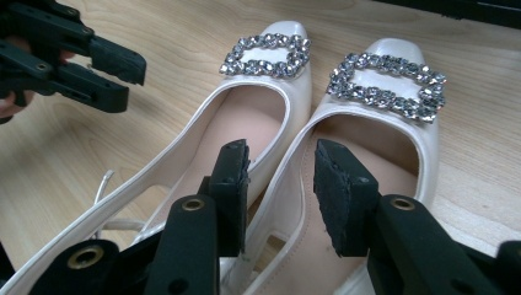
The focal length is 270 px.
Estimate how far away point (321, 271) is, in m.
0.156
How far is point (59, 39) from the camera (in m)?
0.194
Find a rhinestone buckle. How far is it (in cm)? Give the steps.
Position in the image: (418, 108)
Edge pixels: (334, 69), (443, 98)
Span in pixels = sqrt((443 - 334)^2 + (98 - 69)^2) = 113 px
Physical span ≈ 5.6 cm
Depth = focal length * physical span / span in pixels = 270 * 5.6 / 113 = 13.4 cm
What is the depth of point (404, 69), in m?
0.142
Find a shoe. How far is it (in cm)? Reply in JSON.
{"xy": [301, 272], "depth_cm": 15.9}
